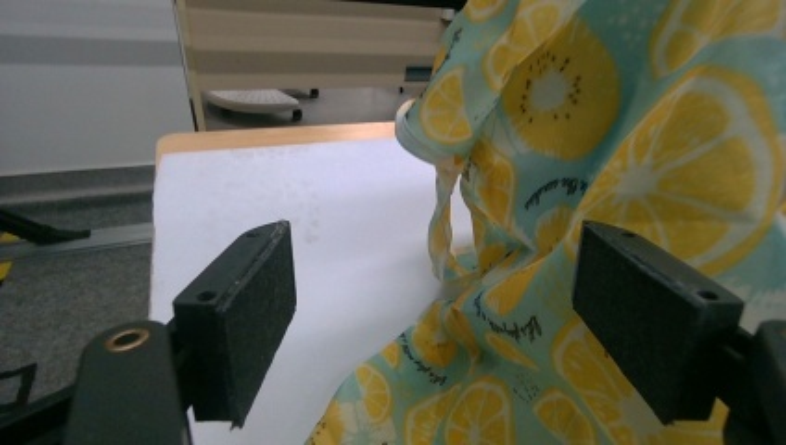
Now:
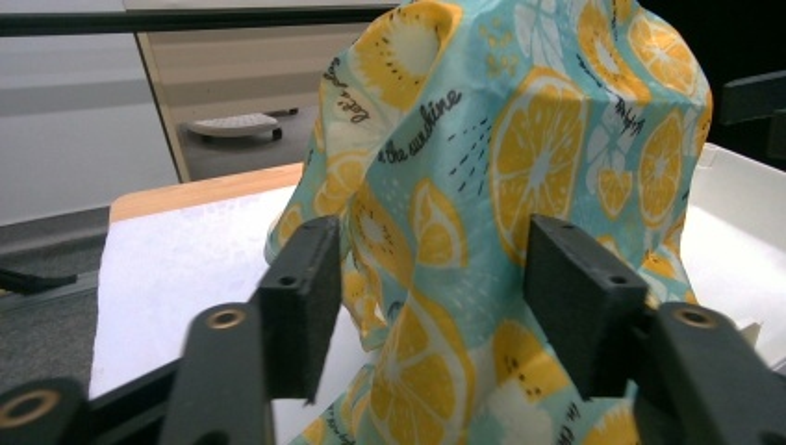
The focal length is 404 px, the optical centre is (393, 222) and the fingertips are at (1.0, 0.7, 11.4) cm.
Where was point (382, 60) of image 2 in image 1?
out of view
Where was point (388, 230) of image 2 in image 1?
[581, 83]
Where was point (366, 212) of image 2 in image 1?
[554, 65]
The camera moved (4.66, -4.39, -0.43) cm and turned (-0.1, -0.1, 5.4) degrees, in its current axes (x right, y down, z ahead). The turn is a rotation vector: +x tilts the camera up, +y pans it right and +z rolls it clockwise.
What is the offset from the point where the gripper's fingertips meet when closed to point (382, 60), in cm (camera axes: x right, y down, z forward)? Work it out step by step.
Same point in image 1: out of view, so can't triangulate
Depth by eye ≈ 9.7 cm
Right of the camera = (x − centre x) × depth ÷ focal length = (382 − 393) × 9.7 ÷ 404 = -0.3 cm
Down from the camera = (y − centre y) × depth ÷ focal length = (60 − 222) × 9.7 ÷ 404 = -3.9 cm
Offset = (right, down, depth) − fingertips = (-0.3, -3.9, 9.7) − (1.0, 0.7, 11.4) = (-1.3, -4.6, -1.7) cm
Is that point where the fingertips would close? no
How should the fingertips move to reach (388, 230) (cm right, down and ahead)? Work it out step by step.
Same point in image 1: (581, 83)
Lens distortion: small
With the camera's turn undone = (581, 83) rotated by (0.1, 0.1, -5.4) degrees = (568, 65)
Parallax in x = 568 − 388 = 180 px
Pixels from centre = 568 − 393 = 175 px
Depth = (focal length × move right − pixels from centre × move ahead) ÷ parallax = (404 × 4.66 − 175 × (-0.43)) ÷ 180 = (1882.64 − (-75.25)) ÷ 180 = 1957.89 ÷ 180 = 10.9 cm
Right of the camera = (x − centre x) × depth ÷ focal length = (388 − 393) × 10.9 ÷ 404 = -0.1 cm
Down from the camera = (y − centre y) × depth ÷ focal length = (230 − 222) × 10.9 ÷ 404 = 0.2 cm
Offset = (right, down, depth) − fingertips = (-0.1, 0.2, 10.9) − (1.0, 0.7, 11.4) = (-1.1, -0.5, -0.5) cm
Is that point where the fingertips would close? yes
